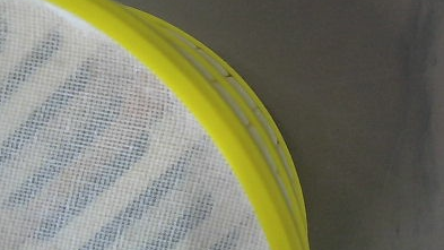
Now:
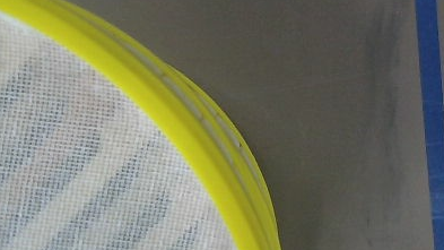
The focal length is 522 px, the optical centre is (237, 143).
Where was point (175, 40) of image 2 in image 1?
[198, 34]
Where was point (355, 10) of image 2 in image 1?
[389, 6]
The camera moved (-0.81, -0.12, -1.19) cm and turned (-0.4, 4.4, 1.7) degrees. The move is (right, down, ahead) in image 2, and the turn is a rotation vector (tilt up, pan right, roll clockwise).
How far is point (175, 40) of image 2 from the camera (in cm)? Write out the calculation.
Match in image 1: (198, 34)
Lens distortion: small
Corrected for the turn = (198, 34) rotated by (0.4, -4.4, -1.7) degrees = (154, 31)
Shift in x = 154 - 175 = -21 px
Pixels from centre = 154 - 237 = -83 px
Depth = (focal length * move right - pixels from centre * move ahead) / shift = (522 * (-0.81) - (-83) * (-1.19)) / (-21) = (-422.82 - 98.77) / (-21) = -521.59 / (-21) = 24.8 cm
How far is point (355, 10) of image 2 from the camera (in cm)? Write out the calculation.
Match in image 1: (389, 6)
Lens distortion: small
Corrected for the turn = (389, 6) rotated by (0.4, -4.4, -1.7) degrees = (343, 1)
Shift in x = 343 - 355 = -12 px
Pixels from centre = 343 - 237 = 106 px
Depth = (focal length * move right - pixels from centre * move ahead) / shift = (522 * (-0.81) - 106 * (-1.19)) / (-12) = (-422.82 - (-126.14)) / (-12) = -296.68 / (-12) = 24.7 cm
